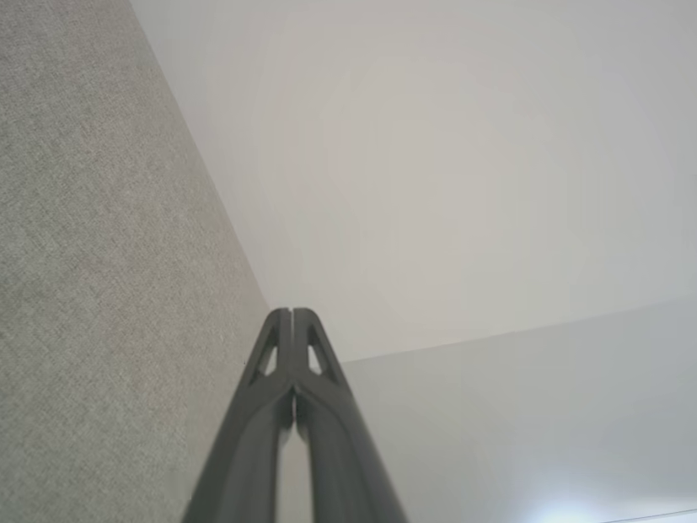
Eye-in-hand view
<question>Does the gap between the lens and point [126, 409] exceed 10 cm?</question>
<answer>yes</answer>
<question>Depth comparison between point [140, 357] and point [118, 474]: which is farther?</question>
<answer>point [140, 357]</answer>
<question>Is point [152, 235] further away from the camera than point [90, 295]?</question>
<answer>yes</answer>
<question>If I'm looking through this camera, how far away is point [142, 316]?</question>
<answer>around 22.7 cm</answer>
